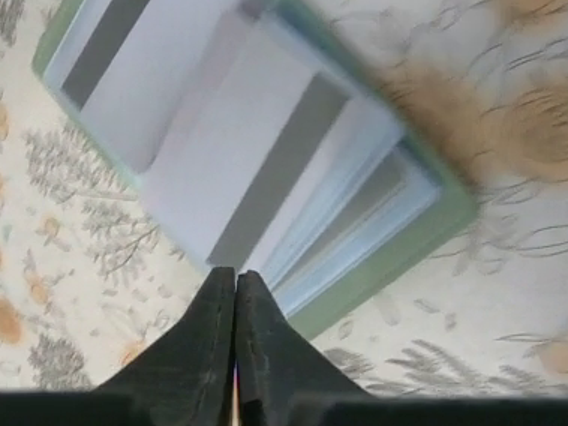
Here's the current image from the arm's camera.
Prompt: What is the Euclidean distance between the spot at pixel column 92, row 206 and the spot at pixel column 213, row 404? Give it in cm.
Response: 22.1cm

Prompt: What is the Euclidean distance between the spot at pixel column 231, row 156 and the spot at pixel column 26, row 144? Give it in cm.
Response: 11.6cm

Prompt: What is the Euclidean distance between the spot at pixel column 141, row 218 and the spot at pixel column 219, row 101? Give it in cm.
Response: 6.9cm

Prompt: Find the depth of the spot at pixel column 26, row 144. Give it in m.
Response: 0.291m

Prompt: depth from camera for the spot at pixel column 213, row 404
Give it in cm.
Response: 7.5cm

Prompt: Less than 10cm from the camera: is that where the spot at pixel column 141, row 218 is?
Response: No

